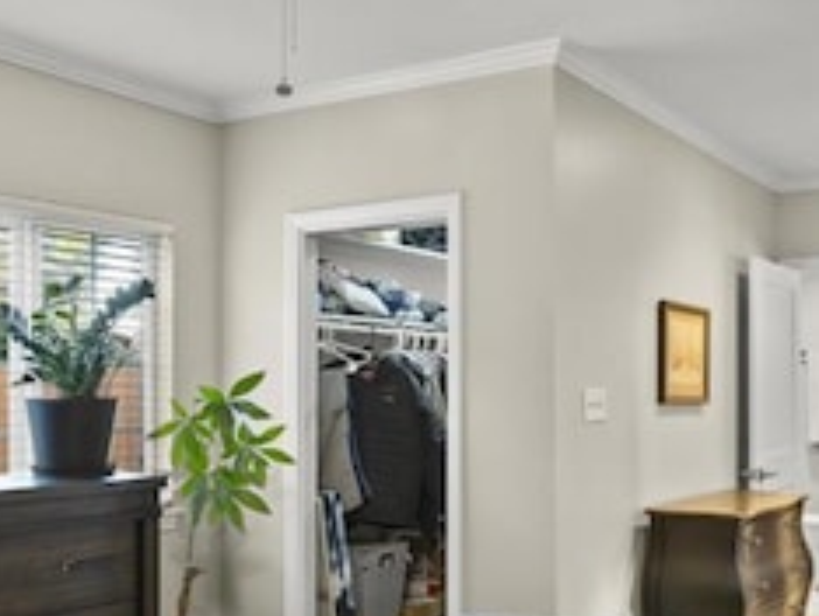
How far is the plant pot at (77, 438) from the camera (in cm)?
340.4
